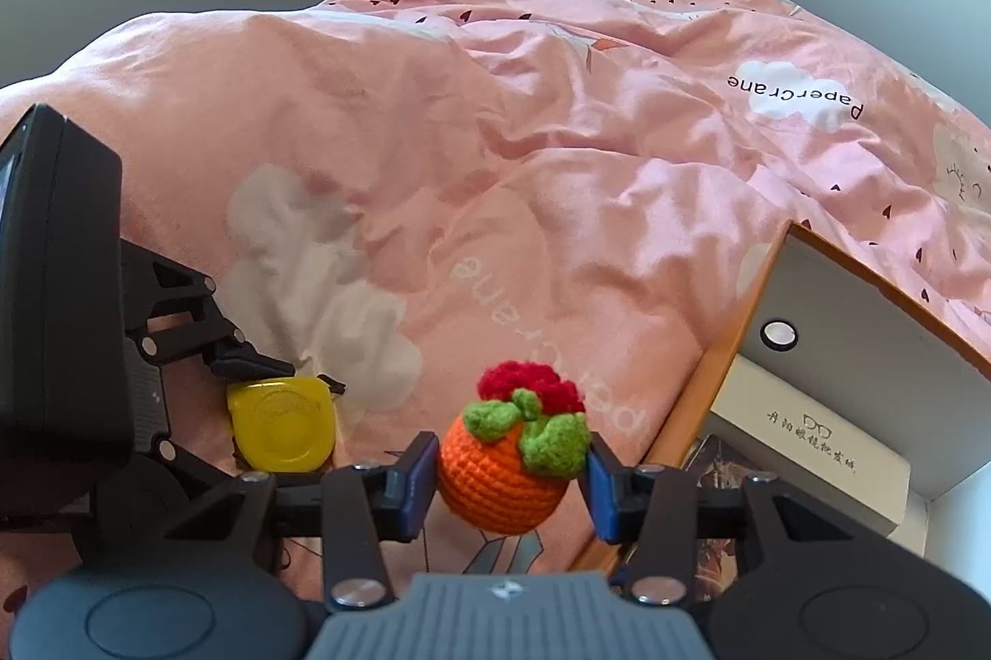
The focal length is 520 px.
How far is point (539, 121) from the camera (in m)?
0.371
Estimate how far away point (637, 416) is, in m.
0.260
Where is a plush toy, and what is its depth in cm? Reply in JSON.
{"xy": [512, 453], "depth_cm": 12.6}
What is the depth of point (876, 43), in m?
1.216
